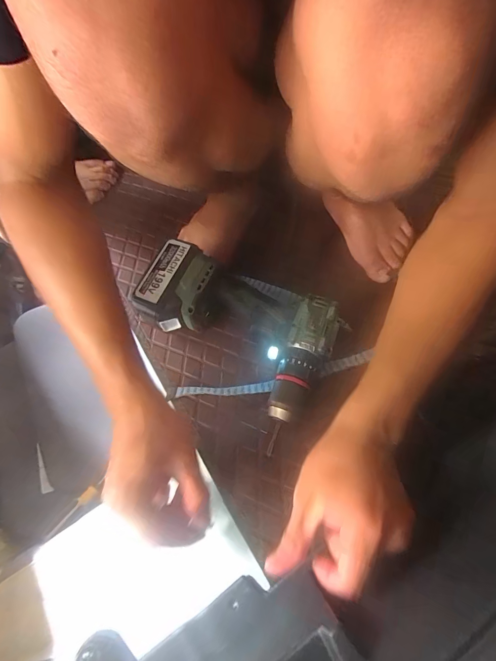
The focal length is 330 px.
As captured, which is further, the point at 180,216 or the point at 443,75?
the point at 180,216

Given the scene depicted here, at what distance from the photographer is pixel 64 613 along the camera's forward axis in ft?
1.110

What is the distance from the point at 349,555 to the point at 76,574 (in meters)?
0.305

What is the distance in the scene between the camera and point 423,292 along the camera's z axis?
30.5 cm

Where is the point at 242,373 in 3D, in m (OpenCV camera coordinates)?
(-0.007, 0.055, 0.428)

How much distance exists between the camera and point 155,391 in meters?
0.292

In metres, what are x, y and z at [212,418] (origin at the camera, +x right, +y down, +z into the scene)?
(-0.043, 0.105, 0.399)

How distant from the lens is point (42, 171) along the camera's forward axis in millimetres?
300

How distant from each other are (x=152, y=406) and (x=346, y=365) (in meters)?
0.250

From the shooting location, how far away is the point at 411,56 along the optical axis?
0.143m

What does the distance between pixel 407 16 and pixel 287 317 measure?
0.297 m

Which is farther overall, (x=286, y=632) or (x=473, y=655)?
(x=286, y=632)

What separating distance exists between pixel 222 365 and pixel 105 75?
1.063 ft

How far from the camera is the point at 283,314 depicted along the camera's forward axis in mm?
415

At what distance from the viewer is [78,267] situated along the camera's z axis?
12.64 inches

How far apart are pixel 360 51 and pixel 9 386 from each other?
65.8 cm

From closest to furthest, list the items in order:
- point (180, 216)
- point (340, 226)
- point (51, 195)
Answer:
point (51, 195) → point (340, 226) → point (180, 216)

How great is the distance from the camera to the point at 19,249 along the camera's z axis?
0.309 metres

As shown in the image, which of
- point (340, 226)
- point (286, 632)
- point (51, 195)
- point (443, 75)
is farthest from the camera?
point (340, 226)

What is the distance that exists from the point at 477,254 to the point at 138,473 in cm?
33.6

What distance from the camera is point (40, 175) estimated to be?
0.986ft

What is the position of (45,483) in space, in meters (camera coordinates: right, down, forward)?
(-0.282, 0.213, 0.464)

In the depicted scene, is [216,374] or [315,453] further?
[216,374]
